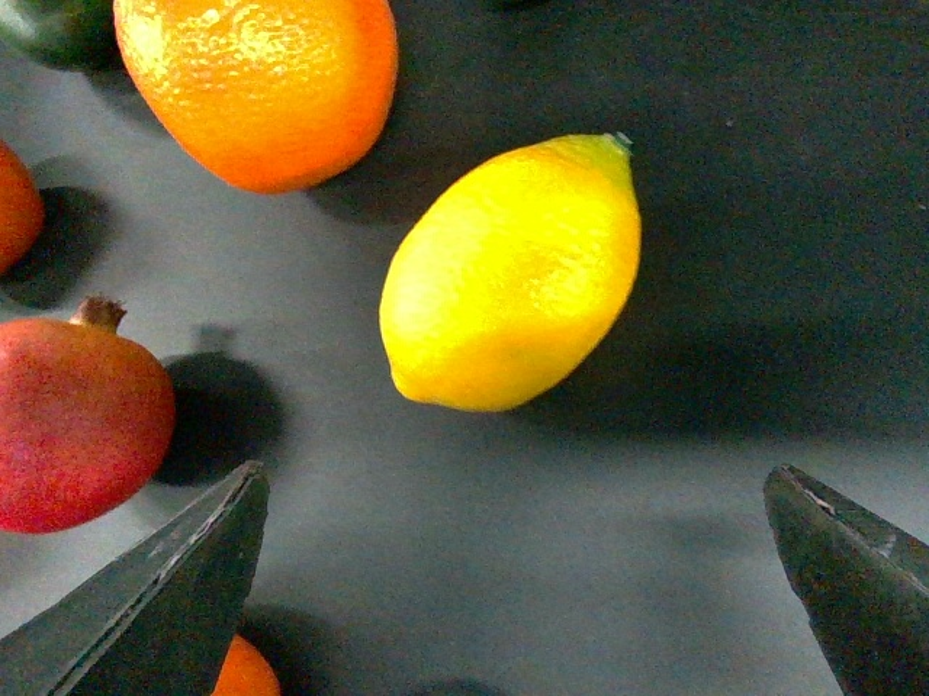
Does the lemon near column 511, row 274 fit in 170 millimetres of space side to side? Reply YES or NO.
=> YES
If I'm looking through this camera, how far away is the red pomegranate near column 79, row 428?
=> 190 millimetres
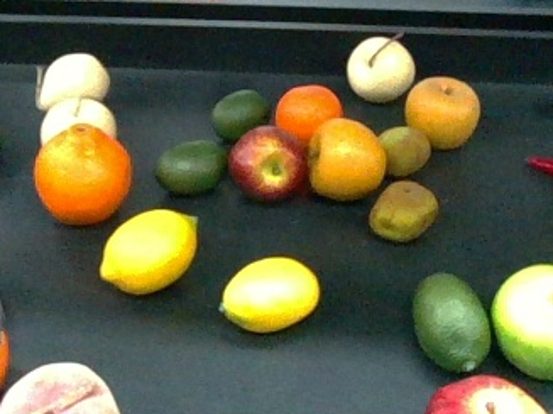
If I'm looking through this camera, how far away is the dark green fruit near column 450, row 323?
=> 558 millimetres
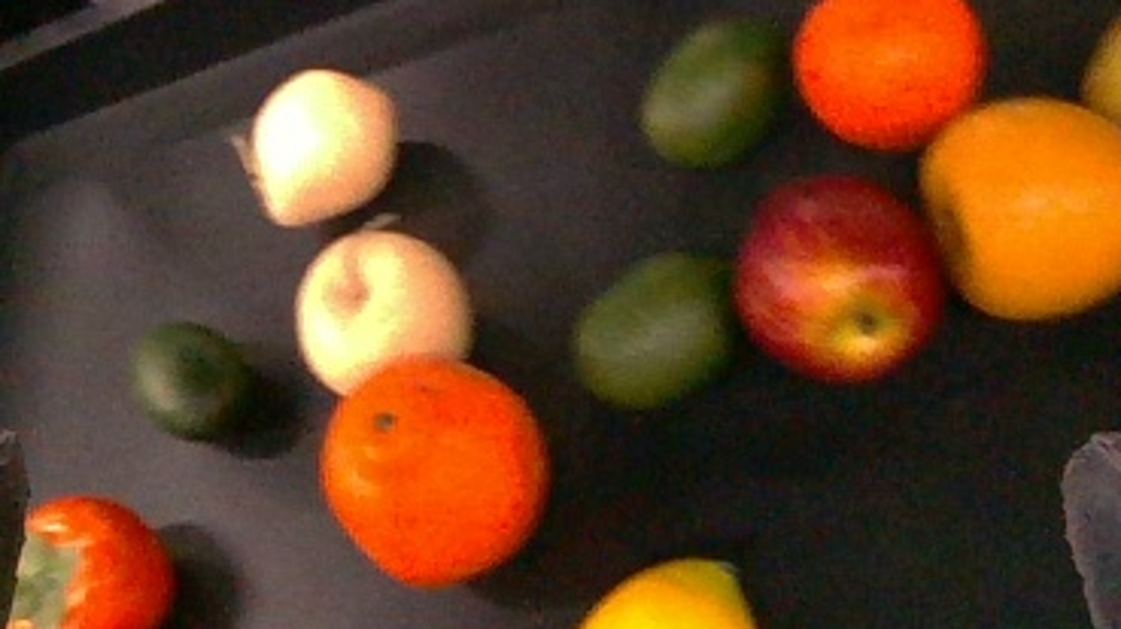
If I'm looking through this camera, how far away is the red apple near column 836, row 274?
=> 467 millimetres
